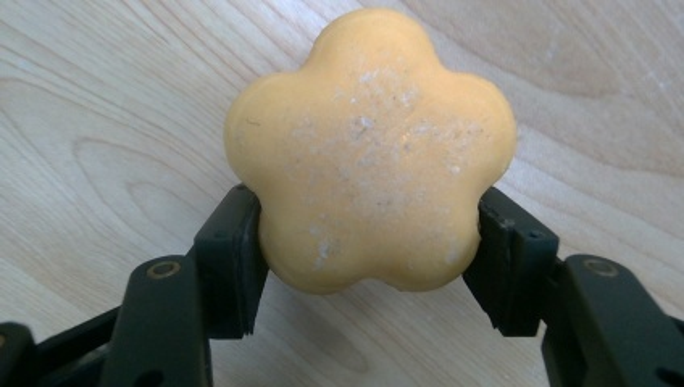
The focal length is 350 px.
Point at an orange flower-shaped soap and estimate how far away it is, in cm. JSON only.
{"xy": [371, 134], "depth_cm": 6.7}
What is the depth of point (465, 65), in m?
0.114
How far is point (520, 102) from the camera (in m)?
0.117
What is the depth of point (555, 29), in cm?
11.4
